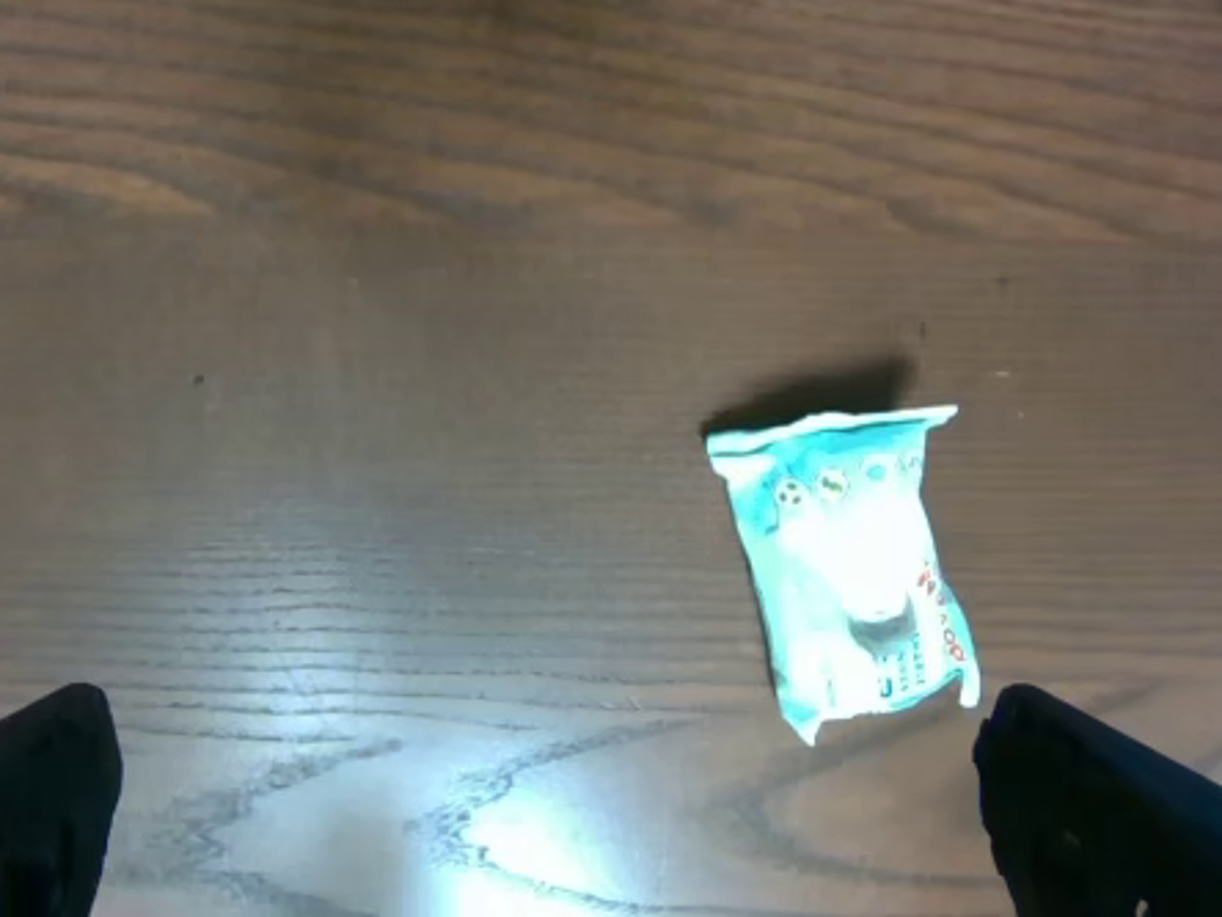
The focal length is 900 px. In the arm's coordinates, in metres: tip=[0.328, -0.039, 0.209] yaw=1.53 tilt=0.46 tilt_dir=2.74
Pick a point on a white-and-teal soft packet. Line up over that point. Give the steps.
White-and-teal soft packet: at (868, 626)
Going straight down, the gripper lands at: (425, 503)
Offset right in the picture ≈ 0.156 m
Offset up in the picture ≈ -0.043 m
Picture right, in the arm's axes = (cos(yaw), sin(yaw)) = (cos(1.53), sin(1.53)) = (0.041, 0.999)
Picture up, in the arm's axes = (-sin(yaw), cos(yaw)) = (-0.999, 0.041)
Move = offset right × picture right + offset up × picture up = 0.156 × (0.041, 0.999) + (-0.043) × (-0.999, 0.041) = (0.049, 0.154) m
New position = tip + move = (0.328, -0.039) + (0.049, 0.154) = (0.377, 0.115) m
Distance to move = √(0.049² + 0.154²) = 0.162 m
Lined up before the move (within 0.02 m)? 0.162 ≥ 0.02, so no
